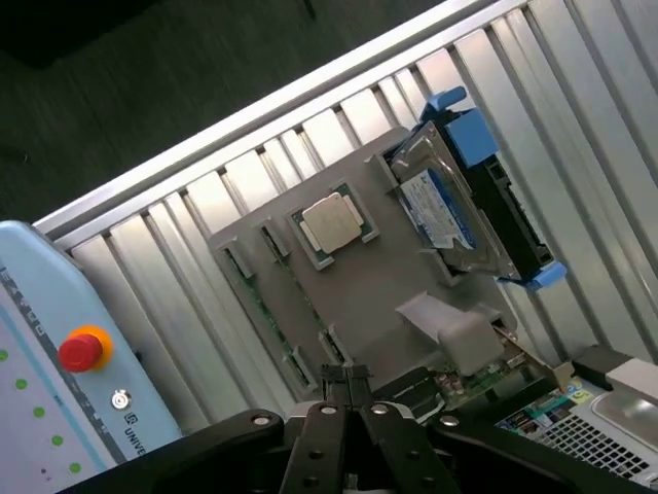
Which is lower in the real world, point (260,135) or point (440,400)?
Point (260,135)

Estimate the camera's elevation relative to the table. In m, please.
About 0.373 m

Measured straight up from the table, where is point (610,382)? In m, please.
About 0.059 m

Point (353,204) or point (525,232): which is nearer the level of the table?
Point (353,204)

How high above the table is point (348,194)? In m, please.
About 0.018 m

